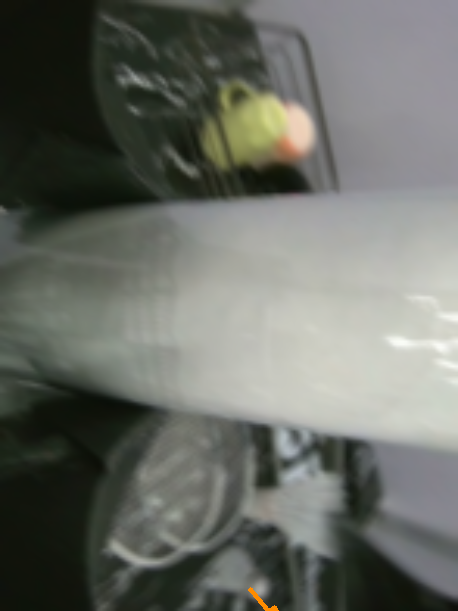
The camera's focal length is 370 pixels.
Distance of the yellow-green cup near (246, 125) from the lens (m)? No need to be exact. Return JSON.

{"result_m": 0.51}

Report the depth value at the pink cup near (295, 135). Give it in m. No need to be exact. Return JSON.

{"result_m": 0.57}

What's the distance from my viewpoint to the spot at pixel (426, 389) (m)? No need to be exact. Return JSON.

{"result_m": 0.08}

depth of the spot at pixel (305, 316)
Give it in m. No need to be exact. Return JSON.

{"result_m": 0.08}

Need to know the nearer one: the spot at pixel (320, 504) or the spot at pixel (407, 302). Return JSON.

{"result": "spot at pixel (407, 302)"}

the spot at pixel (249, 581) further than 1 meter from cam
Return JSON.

{"result": false}

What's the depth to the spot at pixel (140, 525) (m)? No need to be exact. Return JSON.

{"result_m": 0.50}

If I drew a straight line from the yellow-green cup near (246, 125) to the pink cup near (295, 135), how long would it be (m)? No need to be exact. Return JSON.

{"result_m": 0.10}

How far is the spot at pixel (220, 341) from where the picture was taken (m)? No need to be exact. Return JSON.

{"result_m": 0.09}

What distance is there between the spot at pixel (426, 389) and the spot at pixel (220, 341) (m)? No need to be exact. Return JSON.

{"result_m": 0.05}

